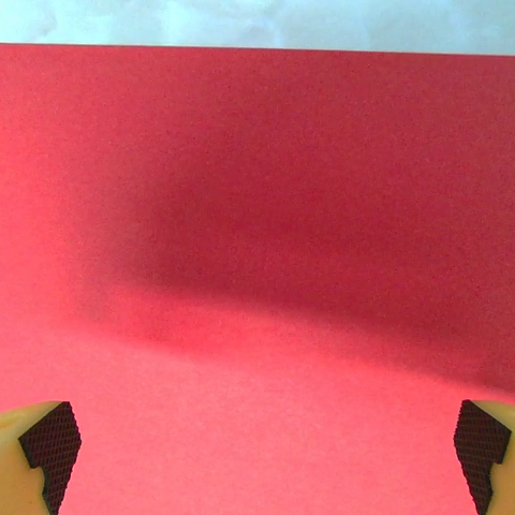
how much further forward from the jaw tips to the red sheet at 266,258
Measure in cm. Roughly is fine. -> 3
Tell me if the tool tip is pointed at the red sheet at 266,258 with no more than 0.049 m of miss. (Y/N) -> Y
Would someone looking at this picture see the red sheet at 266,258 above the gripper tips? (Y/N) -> Y
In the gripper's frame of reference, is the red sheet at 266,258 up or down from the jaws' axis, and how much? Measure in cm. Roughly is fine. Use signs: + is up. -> 3
